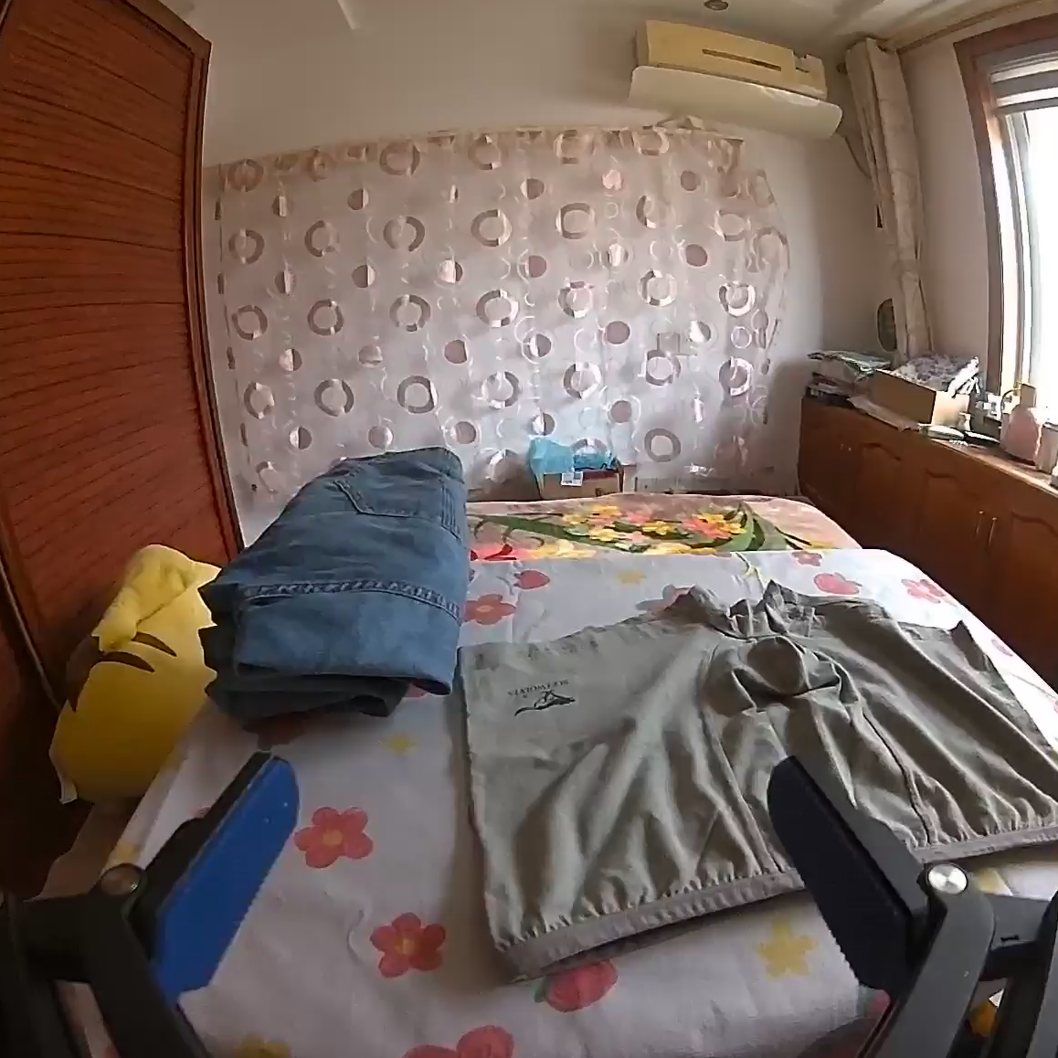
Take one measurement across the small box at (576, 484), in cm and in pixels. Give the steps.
Real size ≈ 33.8 cm
Edge pixels: (539, 489), (631, 478)
Size in pixels = √((631 − 539)² + (489 − 478)²) = 93 px
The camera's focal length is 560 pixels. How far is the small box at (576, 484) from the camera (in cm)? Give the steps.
Depth = focal length × real size / size in pixels = 560 × 33.8 / 93 = 203.5 cm
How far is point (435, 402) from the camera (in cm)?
203.1
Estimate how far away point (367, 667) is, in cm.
30.9
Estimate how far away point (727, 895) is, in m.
0.22
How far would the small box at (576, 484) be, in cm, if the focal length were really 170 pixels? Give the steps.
Depth = focal length × real size / size in pixels = 170 × 33.8 / 93 = 61.8 cm
